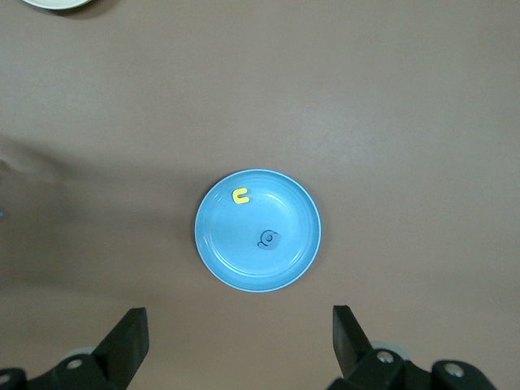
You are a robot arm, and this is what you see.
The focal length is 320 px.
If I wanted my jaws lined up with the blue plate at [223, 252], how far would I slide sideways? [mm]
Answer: Just about 48 millimetres to the left.
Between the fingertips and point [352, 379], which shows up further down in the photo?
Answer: Point [352, 379] is further down in the photo.
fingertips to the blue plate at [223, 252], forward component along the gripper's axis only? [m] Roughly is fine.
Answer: The blue plate at [223, 252]: 0.34 metres.
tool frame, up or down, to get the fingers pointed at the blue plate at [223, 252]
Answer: Move the gripper down.
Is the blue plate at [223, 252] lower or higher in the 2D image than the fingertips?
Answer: The blue plate at [223, 252] is higher in the 2D image.
